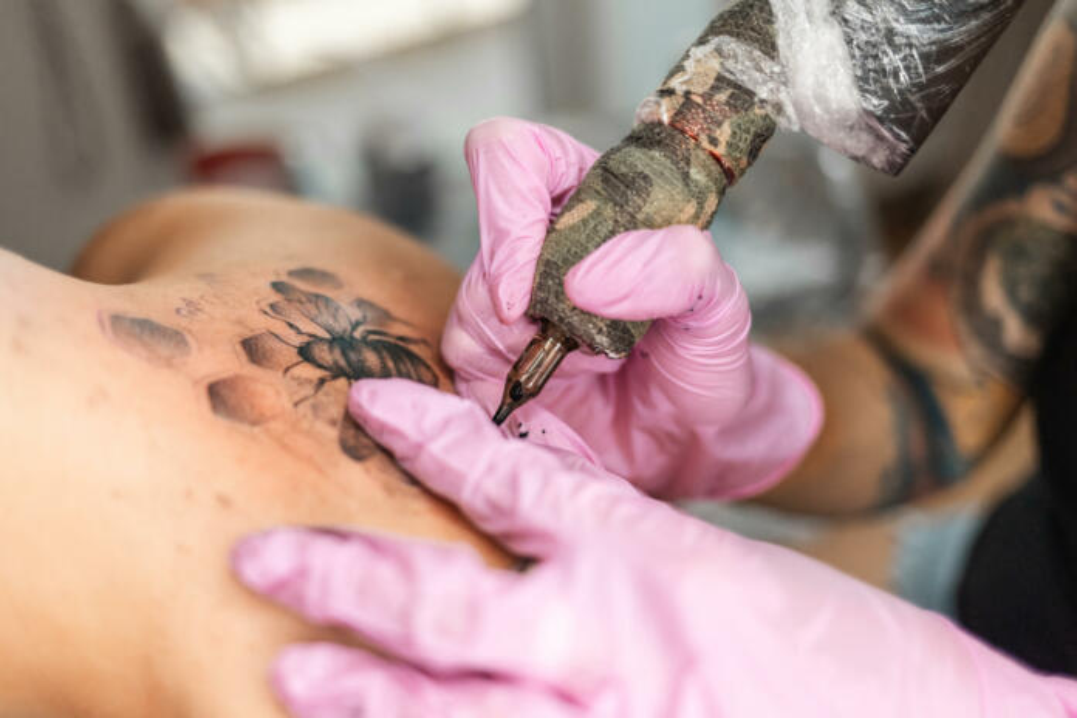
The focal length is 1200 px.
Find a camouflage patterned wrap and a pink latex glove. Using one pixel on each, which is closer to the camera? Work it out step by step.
Camouflage patterned wrap: at (619, 208), depth ≈ 32.0 cm
Pink latex glove: at (670, 370), depth ≈ 35.8 cm
Comparison: 32.0 < 35.8
Answer: camouflage patterned wrap
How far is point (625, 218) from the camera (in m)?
0.320
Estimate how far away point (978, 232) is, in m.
0.464
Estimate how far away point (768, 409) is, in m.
0.412
